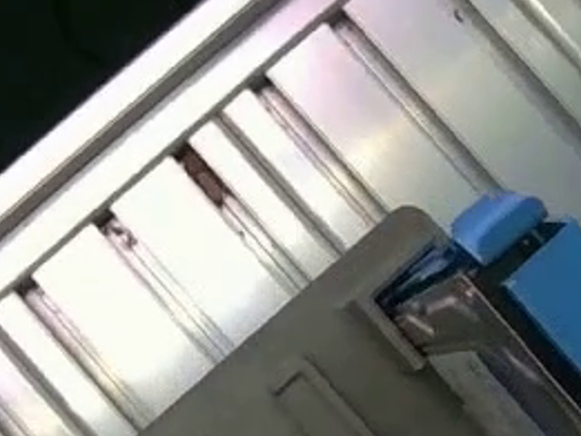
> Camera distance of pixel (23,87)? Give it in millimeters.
1201 millimetres
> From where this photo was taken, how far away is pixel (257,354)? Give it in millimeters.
327 millimetres
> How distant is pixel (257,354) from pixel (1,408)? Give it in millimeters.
102 millimetres
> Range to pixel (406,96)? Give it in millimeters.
356 millimetres
